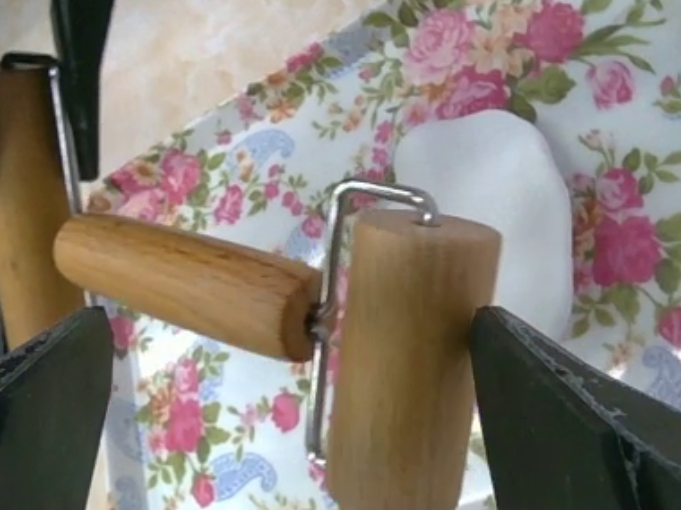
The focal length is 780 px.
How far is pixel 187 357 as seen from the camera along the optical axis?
0.361m

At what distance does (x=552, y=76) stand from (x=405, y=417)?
19.2 centimetres

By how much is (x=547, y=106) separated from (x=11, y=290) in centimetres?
20.2

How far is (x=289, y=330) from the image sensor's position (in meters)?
0.172

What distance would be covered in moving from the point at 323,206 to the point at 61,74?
14.4cm

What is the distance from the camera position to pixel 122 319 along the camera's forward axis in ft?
1.277

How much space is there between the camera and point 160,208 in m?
0.396

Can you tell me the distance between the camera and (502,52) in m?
0.312

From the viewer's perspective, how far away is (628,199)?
27.2cm

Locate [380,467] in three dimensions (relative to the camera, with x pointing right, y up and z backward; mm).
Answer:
(8, -41, -153)

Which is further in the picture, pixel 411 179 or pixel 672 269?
pixel 411 179

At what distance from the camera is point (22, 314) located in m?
0.241

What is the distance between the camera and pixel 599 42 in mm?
292

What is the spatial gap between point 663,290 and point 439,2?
0.503 feet

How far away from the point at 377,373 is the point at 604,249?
15.2 cm

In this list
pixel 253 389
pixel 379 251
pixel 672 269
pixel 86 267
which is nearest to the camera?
pixel 379 251

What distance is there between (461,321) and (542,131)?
0.167 m

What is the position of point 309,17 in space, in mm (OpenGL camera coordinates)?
(-16, 117, -376)

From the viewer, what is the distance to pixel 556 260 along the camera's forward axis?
253 mm

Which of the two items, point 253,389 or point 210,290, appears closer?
point 210,290

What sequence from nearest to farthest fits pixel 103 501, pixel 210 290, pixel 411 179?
pixel 210 290, pixel 411 179, pixel 103 501

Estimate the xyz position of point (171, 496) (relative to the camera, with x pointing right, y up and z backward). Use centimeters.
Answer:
(-7.6, -10.8, -34.9)
